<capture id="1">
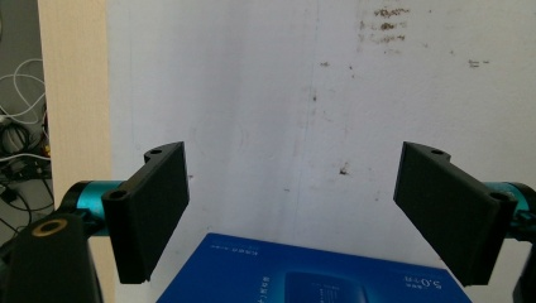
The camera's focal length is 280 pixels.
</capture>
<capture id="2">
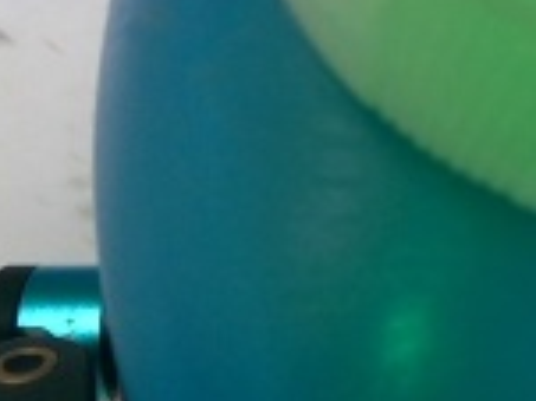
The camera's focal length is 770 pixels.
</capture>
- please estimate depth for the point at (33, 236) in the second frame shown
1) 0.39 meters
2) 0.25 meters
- 2
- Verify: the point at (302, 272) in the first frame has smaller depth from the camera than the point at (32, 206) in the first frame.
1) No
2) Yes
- 2
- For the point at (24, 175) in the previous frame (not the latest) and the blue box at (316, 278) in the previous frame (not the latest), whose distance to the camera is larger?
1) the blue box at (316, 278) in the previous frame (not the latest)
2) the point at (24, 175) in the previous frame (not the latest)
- 2
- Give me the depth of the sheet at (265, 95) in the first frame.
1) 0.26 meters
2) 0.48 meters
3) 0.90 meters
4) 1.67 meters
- 1
